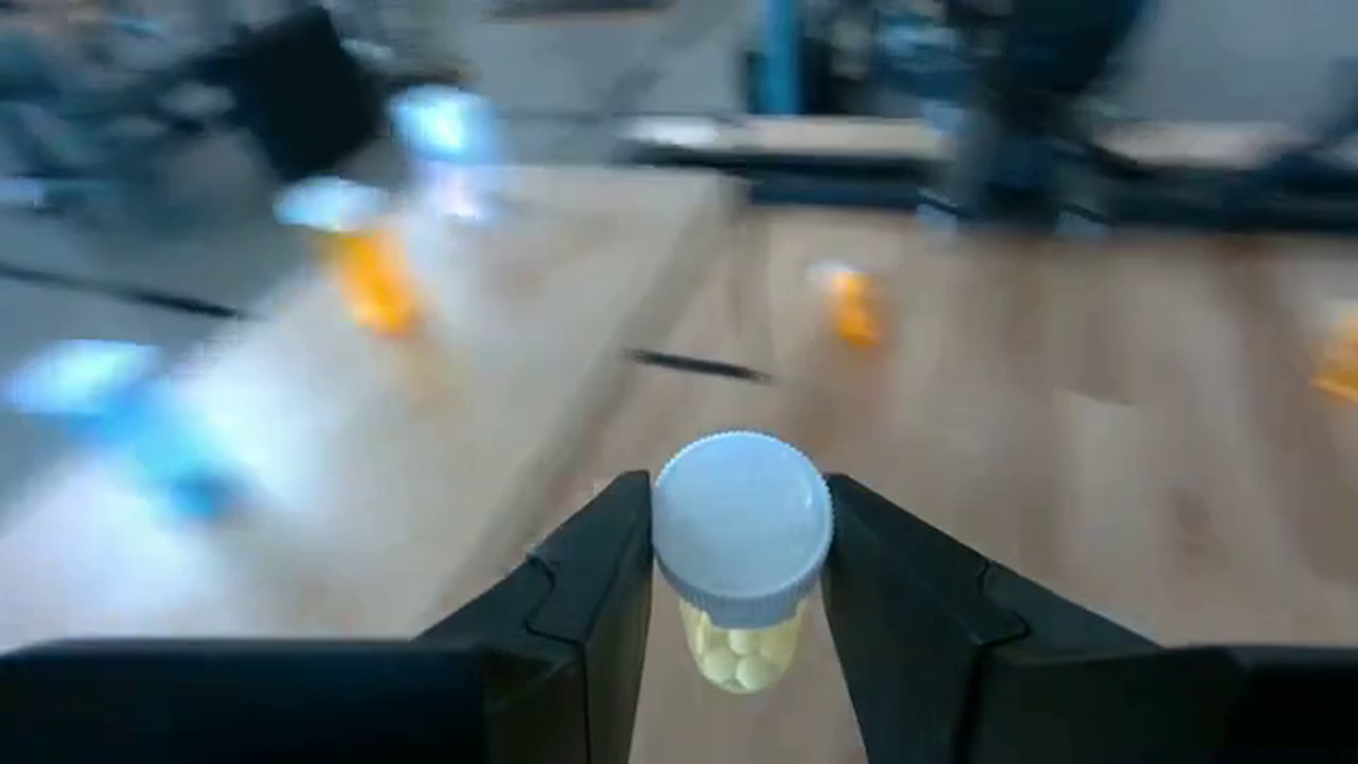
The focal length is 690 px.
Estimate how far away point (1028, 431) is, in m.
0.402
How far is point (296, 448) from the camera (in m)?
0.261
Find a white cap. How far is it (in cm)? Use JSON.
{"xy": [743, 527], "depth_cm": 9.4}
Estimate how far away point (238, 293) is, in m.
2.365
